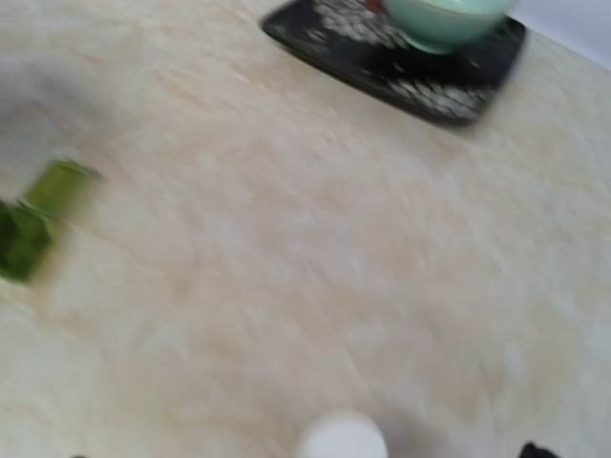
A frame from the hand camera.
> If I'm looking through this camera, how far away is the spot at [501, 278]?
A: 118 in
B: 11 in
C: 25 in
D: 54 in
B
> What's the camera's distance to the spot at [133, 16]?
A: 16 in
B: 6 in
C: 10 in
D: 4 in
A
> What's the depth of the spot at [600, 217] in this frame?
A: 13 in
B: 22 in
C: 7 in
A
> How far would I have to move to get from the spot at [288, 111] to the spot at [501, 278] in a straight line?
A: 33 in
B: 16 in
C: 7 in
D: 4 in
C
